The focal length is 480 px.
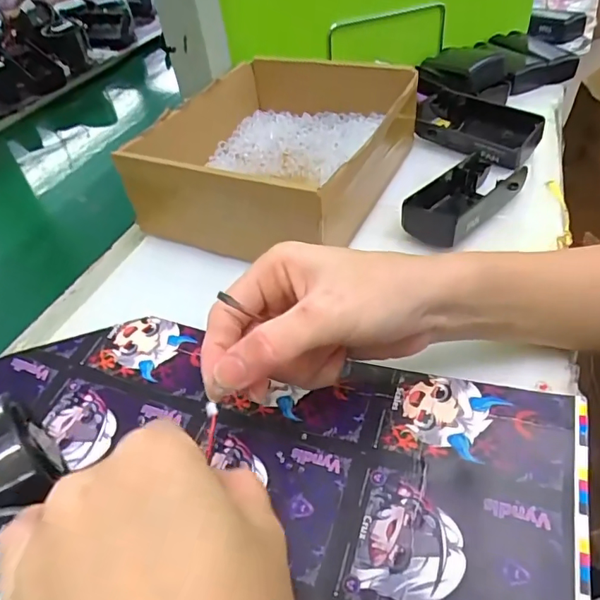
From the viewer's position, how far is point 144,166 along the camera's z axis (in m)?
0.34

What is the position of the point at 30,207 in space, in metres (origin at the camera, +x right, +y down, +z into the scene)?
(-0.402, -0.138, 0.712)

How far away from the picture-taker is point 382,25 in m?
0.51

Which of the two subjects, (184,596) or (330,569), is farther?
(330,569)

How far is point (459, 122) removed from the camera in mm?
443

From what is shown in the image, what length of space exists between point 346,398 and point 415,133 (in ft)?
0.98

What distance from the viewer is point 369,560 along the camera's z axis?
20.2cm

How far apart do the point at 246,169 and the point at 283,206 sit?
15.4cm

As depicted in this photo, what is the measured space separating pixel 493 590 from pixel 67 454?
0.21 m

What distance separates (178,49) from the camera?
1.394ft

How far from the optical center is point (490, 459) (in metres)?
0.22

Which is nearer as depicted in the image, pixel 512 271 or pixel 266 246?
pixel 512 271

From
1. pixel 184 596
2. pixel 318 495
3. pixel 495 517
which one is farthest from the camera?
pixel 318 495

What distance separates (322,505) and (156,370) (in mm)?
129

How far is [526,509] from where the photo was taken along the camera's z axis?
20.2 centimetres

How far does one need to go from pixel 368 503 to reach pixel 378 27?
0.49 m

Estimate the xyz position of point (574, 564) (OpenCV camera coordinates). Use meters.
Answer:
(0.107, 0.103, 0.185)

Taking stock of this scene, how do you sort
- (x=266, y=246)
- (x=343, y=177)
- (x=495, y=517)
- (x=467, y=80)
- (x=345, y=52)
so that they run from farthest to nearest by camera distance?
(x=345, y=52) > (x=467, y=80) > (x=266, y=246) > (x=343, y=177) > (x=495, y=517)

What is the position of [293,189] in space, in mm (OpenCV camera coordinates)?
(-4, -67, 289)

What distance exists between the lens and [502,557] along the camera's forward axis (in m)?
0.19

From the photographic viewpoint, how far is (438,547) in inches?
7.87

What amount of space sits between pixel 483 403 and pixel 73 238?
0.69 m
